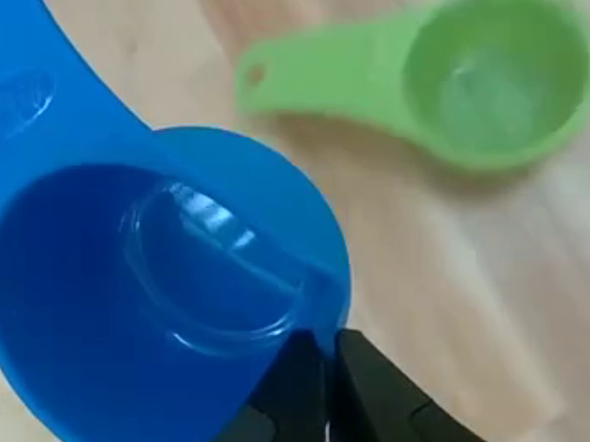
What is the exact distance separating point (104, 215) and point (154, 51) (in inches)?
6.67

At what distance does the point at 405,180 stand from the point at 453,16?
2.46 inches

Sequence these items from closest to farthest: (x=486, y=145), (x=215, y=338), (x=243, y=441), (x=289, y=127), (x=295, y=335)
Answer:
(x=243, y=441) → (x=295, y=335) → (x=215, y=338) → (x=486, y=145) → (x=289, y=127)

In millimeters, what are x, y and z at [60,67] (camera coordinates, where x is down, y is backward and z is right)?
(-28, -104, -43)

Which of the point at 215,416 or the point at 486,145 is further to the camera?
the point at 486,145

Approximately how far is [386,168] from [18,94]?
161 mm

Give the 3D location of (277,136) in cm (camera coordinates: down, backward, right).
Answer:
(-3.6, -25.1, -0.8)

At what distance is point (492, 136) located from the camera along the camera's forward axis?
0.708 ft

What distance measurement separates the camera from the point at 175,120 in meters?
0.262

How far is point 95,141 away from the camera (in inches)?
4.13

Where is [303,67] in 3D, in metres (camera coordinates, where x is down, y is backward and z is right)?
(-0.058, -0.224, 0.003)

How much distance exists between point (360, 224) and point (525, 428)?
0.321 ft

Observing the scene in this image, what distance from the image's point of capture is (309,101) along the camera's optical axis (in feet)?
0.716

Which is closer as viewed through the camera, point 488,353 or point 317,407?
point 317,407

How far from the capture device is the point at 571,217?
0.725 feet

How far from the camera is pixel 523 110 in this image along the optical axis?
21.6 cm

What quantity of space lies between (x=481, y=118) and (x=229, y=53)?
0.115 meters

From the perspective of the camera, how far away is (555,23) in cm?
20.8

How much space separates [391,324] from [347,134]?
0.267ft

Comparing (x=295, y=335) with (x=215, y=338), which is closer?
(x=295, y=335)

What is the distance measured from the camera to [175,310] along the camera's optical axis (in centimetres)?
12.9

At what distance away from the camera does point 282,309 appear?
12.3 centimetres

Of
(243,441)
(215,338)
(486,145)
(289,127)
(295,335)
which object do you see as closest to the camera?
(243,441)
